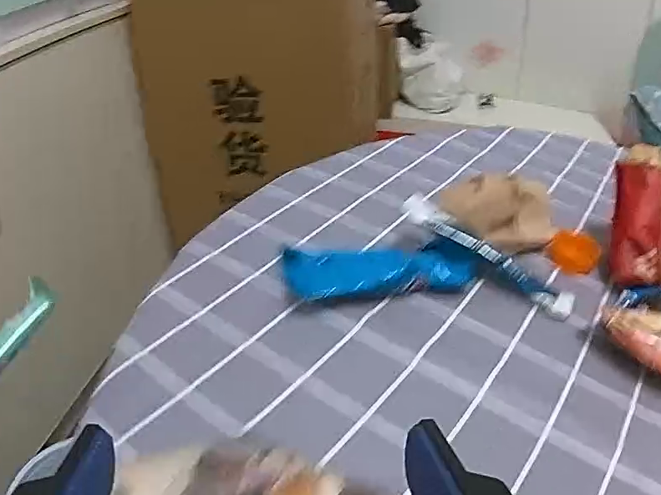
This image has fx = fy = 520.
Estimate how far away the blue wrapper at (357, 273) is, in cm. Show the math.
Real size ≈ 9.8 cm
Edge pixels: (283, 274), (476, 273)
Size in the image = √((476 − 283)² + (274 − 273)²) = 193 px
Distance from the camera = focal length × real size ÷ size in the image = 520 × 9.8 ÷ 193 = 26.4 cm
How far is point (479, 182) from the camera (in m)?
0.262
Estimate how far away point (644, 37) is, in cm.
105.9
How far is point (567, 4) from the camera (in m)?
1.117
